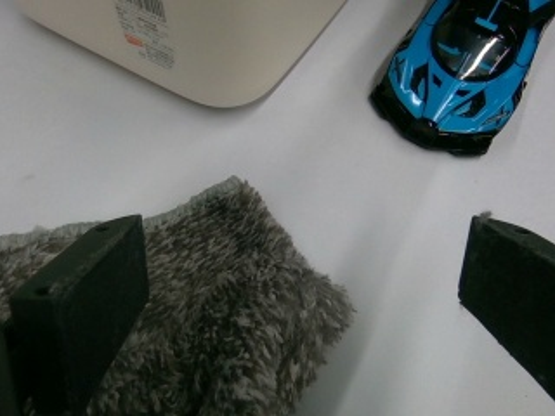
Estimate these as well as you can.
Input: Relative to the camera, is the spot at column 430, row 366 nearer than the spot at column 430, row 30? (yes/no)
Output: Yes.
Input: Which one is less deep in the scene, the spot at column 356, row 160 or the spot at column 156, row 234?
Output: spot at column 156, row 234
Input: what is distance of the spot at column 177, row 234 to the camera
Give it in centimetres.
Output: 15.1
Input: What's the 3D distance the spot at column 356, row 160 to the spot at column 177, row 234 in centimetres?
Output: 9.7
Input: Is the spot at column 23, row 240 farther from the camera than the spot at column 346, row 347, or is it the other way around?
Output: spot at column 346, row 347
